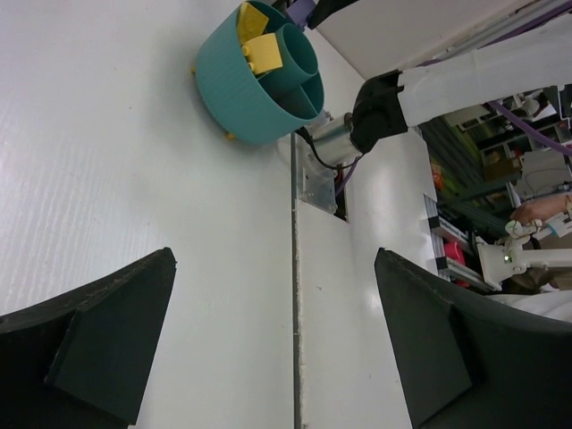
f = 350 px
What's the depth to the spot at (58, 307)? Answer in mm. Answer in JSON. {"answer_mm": 86}
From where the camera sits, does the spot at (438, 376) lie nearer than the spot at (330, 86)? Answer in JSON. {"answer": true}
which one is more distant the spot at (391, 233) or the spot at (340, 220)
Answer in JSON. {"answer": "spot at (391, 233)"}
